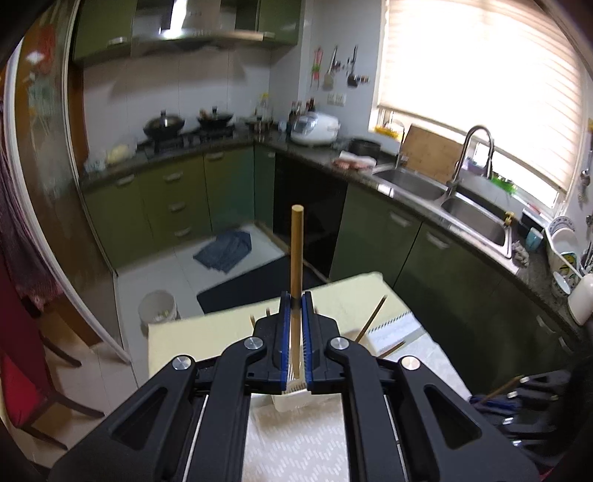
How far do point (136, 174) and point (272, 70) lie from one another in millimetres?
1586

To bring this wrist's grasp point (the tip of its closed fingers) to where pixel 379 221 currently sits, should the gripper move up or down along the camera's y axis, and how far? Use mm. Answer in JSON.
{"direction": "up", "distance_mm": 132}

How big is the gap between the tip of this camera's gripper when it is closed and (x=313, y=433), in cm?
32.6

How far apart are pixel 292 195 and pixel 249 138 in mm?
589

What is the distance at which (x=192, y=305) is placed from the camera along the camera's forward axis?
1308mm

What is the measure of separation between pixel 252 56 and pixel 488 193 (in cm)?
219.3

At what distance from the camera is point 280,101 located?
181.8 cm

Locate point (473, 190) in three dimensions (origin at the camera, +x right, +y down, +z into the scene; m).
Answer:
(1.015, -0.298, 0.974)

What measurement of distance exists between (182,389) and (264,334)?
0.04 m

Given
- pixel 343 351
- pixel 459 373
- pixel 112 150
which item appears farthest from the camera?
pixel 112 150

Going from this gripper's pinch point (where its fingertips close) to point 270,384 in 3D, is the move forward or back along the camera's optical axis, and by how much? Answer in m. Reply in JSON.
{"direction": "back", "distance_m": 0.064}

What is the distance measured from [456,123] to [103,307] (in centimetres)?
226.0

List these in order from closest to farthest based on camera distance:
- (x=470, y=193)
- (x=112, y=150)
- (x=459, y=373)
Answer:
(x=459, y=373) < (x=470, y=193) < (x=112, y=150)

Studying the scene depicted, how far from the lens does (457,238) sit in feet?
2.24

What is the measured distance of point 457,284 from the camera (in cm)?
73.1

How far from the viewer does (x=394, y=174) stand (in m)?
1.14

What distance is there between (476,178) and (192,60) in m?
2.23

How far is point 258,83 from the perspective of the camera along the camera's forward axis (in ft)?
5.88

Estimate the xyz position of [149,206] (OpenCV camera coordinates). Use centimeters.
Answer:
(-98.0, -24.7, 130.0)

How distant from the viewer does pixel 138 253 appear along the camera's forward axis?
142.4 centimetres

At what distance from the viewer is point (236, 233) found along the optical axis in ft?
6.31

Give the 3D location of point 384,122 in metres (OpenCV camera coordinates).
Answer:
(0.616, -0.835, 1.328)

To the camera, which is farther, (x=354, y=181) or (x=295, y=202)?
(x=295, y=202)

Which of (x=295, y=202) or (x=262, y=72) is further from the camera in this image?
(x=262, y=72)

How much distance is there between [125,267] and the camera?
1.40 meters

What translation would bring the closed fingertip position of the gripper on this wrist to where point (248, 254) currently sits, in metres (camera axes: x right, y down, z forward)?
(-0.355, 0.049, 1.618)

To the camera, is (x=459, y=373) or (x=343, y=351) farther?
(x=459, y=373)
